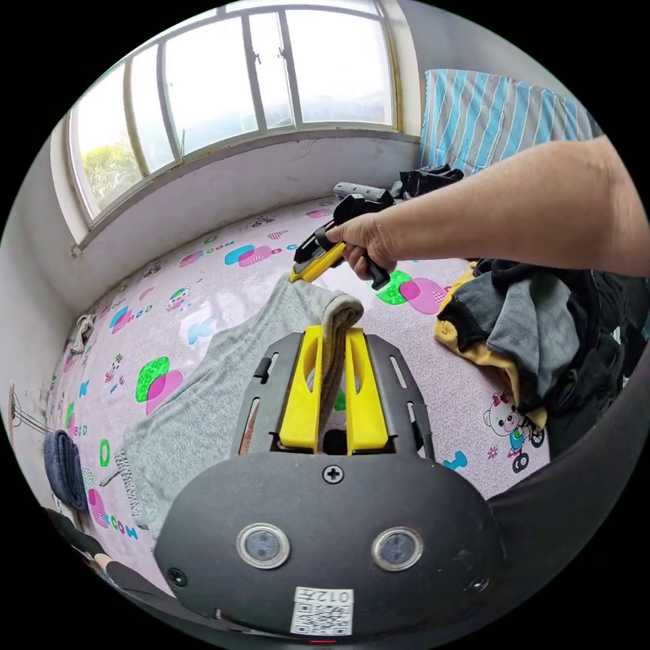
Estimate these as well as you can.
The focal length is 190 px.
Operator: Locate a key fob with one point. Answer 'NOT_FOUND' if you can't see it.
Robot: NOT_FOUND
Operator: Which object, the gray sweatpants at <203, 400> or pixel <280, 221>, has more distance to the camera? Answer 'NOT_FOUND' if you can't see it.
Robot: Pixel <280, 221>
